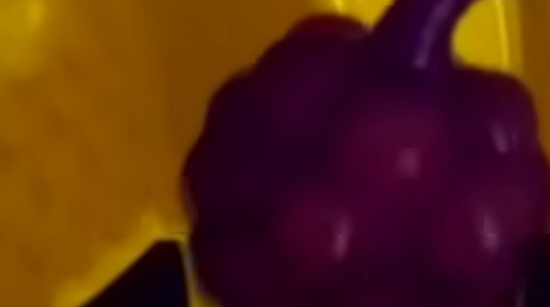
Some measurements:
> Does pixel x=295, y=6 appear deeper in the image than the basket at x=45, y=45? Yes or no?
Yes
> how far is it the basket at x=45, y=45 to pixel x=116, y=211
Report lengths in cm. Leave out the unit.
5.9
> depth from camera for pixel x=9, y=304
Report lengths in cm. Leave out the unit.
15.9
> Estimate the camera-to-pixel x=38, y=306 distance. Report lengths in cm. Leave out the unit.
17.1
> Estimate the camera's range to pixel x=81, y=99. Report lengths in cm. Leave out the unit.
19.7
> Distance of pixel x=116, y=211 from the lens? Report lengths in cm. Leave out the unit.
21.3
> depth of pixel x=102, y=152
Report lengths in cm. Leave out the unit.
20.6
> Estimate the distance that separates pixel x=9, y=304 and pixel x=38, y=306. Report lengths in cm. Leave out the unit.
1.3
